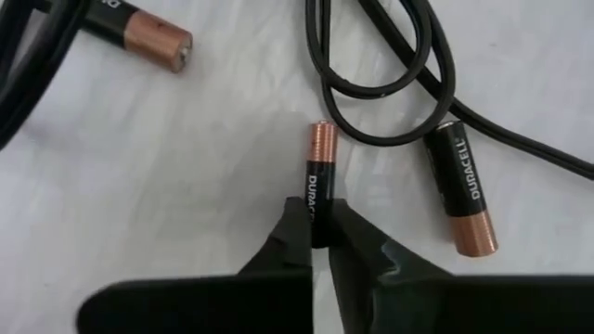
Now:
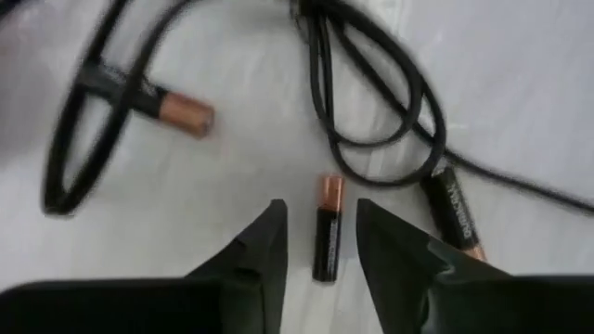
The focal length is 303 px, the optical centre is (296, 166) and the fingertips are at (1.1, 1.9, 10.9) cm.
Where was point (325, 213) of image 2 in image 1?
[316, 166]
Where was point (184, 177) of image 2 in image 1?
[152, 123]
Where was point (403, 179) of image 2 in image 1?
[403, 136]
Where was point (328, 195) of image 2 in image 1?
[319, 147]
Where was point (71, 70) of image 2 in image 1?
out of view
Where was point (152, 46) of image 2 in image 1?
out of view
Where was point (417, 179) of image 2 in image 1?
[419, 135]
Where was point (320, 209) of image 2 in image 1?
[310, 162]
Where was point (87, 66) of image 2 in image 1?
out of view
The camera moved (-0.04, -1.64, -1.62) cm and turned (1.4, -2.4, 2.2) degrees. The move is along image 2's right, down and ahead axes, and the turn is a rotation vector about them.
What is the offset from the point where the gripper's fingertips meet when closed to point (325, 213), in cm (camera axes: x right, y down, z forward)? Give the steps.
In image 1: (316, 166)
Lens distortion: small
Corrected for the turn = (316, 166) rotated by (-1.4, 2.4, -2.2) degrees = (329, 172)
Shift in y = 172 − 213 = -41 px
Pixels from centre = 172 − 166 = 6 px
Depth = (focal length × move down − pixels from centre × move ahead) ÷ shift = (303 × (-1.64) − 6 × (-1.62)) ÷ (-41) = (-496.92 − (-9.72)) ÷ (-41) = -487.2 ÷ (-41) = 11.9 cm
Right of the camera = (x − centre x) × depth ÷ focal length = (325 − 296) × 11.9 ÷ 303 = 1.1 cm
Down from the camera = (y − centre y) × depth ÷ focal length = (213 − 166) × 11.9 ÷ 303 = 1.8 cm
From the fingertips = (right, down, depth) − fingertips = (1.1, 1.8, 11.9) − (1.1, 1.9, 10.9) = (0.0, -0.1, 1.0) cm
Between the fingers? maybe
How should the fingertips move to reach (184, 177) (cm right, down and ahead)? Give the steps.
In image 1: (152, 123)
Lens distortion: small
Corrected for the turn = (152, 123) rotated by (-1.4, 2.4, -2.2) degrees = (166, 136)
Shift in y = 136 − 177 = -41 px
Pixels from centre = 136 − 166 = -30 px
Depth = (focal length × move down − pixels from centre × move ahead) ÷ shift = (303 × (-1.64) − (-30) × (-1.62)) ÷ (-41) = (-496.92 − 48.6) ÷ (-41) = -545.52 ÷ (-41) = 13.3 cm
Right of the camera = (x − centre x) × depth ÷ focal length = (184 − 296) × 13.3 ÷ 303 = -4.9 cm
Down from the camera = (y − centre y) × depth ÷ focal length = (177 − 166) × 13.3 ÷ 303 = 0.5 cm
From the fingertips = (right, down, depth) − fingertips = (-4.9, 0.5, 13.3) − (1.1, 1.9, 10.9) = (-6.0, -1.4, 2.4) cm
Between the fingers? no
